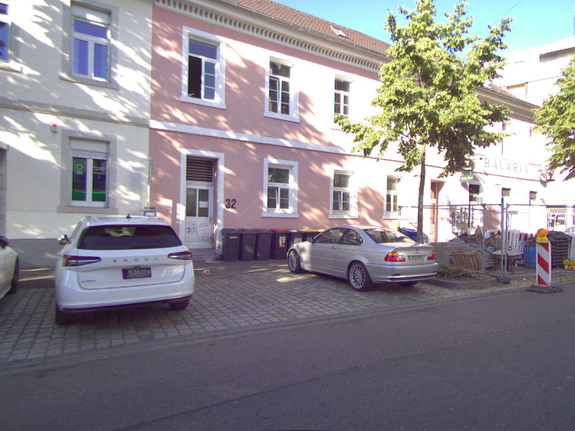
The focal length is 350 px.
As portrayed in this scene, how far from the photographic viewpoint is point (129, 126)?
10.9 metres

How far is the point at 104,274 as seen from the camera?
177 inches

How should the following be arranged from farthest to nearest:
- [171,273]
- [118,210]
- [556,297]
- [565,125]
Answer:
[565,125] > [118,210] > [556,297] > [171,273]

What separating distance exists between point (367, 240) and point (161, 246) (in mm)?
4337

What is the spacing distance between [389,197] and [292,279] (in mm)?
9456

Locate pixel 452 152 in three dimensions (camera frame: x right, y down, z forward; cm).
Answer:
(515, -189, 1084)

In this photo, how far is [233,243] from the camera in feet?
38.9

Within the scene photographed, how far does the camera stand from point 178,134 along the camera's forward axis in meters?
11.7

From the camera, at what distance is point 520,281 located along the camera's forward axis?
8934 millimetres

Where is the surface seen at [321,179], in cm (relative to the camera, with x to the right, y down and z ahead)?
(139, -139, 1431)

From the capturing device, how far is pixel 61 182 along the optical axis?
10171 millimetres

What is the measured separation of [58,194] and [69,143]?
145 centimetres

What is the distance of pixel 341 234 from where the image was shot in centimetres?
831

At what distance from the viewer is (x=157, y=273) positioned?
483cm

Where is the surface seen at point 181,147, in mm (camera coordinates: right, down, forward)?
(-3453, -2131, 11705)

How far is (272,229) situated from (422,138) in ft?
18.9

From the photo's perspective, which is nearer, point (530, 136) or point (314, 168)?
point (314, 168)

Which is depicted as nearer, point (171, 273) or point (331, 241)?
point (171, 273)

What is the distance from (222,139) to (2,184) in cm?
616

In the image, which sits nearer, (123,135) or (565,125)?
(123,135)

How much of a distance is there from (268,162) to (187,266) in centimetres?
872

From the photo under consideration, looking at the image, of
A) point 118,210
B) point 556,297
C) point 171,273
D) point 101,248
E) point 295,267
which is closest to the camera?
point 101,248

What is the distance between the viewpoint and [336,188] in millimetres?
14953
